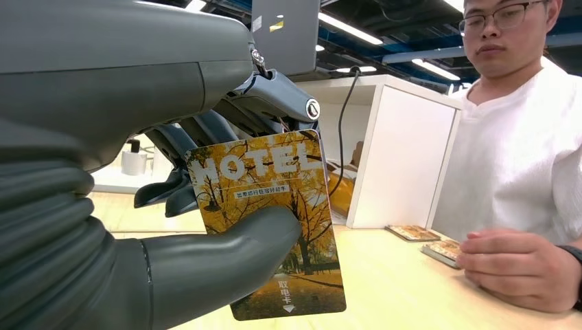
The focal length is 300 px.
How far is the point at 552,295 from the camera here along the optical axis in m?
0.306
